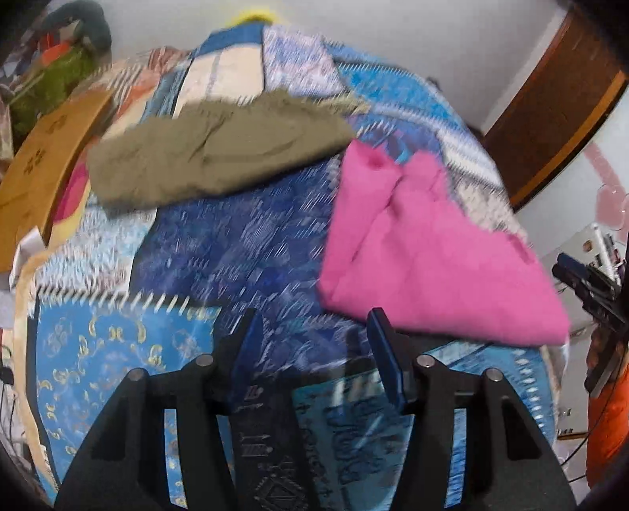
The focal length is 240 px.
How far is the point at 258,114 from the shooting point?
29.7 centimetres

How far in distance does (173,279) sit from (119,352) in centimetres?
7.7

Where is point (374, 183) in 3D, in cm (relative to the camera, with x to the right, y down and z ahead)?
(5.2, -6.2, 20.0)

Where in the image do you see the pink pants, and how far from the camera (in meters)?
[429, 251], 0.160 meters

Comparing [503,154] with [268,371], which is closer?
[268,371]

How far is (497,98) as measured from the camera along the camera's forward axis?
54.49 inches

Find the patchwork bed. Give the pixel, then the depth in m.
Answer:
(219, 251), 0.201 m

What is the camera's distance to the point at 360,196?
0.192 m

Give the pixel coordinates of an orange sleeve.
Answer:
(608,433)

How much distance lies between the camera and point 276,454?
0.353 ft

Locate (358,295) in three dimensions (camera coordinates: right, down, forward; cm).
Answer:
(2.6, 2.4, 14.5)

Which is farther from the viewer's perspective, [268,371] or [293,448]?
[268,371]

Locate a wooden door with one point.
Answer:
(552, 116)

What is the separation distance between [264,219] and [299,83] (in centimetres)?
36.2

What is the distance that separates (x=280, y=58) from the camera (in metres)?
0.410

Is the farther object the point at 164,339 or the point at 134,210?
the point at 134,210

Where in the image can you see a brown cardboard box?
[40, 164]

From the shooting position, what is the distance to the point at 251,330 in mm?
96

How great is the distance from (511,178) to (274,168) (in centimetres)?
222.0

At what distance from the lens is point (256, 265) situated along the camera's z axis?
18.4 centimetres

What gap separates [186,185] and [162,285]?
0.372ft

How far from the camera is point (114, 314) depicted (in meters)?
0.137
